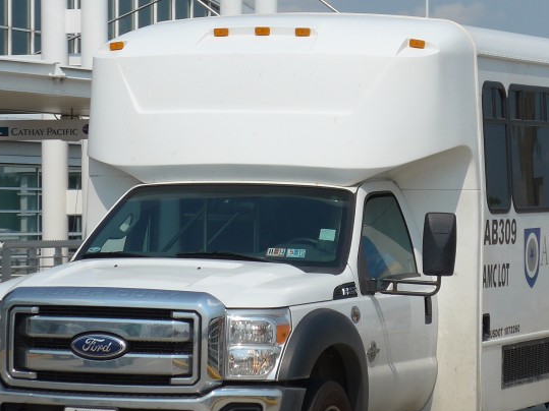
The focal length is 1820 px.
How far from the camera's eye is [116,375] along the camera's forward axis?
369 inches

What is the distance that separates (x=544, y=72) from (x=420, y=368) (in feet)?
8.73

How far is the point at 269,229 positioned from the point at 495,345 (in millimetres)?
1858

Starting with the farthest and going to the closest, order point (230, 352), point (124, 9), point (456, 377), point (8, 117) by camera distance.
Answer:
point (124, 9) > point (8, 117) > point (456, 377) > point (230, 352)

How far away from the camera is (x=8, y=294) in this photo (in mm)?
9758

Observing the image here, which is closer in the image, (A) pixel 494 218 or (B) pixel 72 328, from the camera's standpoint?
(B) pixel 72 328

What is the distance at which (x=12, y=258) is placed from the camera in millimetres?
28691

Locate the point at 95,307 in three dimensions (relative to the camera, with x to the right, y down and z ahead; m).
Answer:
(-0.92, 0.53, 9.41)

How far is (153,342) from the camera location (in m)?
9.32

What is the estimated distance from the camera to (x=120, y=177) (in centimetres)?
1133

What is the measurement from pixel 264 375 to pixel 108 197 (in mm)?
2491

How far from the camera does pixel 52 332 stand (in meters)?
9.48

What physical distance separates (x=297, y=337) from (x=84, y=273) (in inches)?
52.5

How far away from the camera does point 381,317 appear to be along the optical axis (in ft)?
33.8

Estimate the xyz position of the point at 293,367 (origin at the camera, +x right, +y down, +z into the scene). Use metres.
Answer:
(0.10, 0.83, 9.28)

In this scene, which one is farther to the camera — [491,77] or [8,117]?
[8,117]

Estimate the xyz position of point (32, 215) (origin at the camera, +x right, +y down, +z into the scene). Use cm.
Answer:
(-651, 25, 4913)

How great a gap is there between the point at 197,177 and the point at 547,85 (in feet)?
9.67

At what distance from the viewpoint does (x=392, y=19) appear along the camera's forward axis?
11.0 meters

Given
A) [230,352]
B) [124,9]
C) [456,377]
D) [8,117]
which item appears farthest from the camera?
[124,9]

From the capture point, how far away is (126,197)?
1085 cm

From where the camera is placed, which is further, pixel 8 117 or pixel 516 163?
pixel 8 117

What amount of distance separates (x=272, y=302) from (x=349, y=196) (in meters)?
1.34
